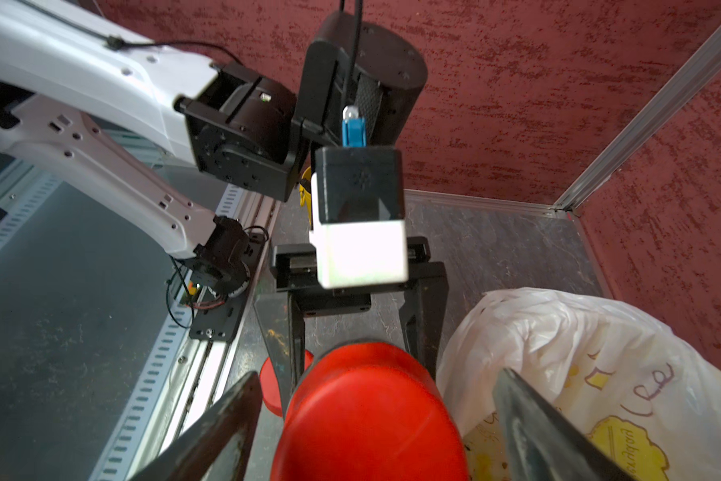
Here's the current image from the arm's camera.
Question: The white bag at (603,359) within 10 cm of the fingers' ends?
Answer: no

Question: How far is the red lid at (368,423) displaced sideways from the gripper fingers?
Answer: Maybe 0.3 cm left.

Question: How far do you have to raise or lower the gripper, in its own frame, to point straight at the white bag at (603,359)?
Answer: The gripper should go 9.3 cm down.

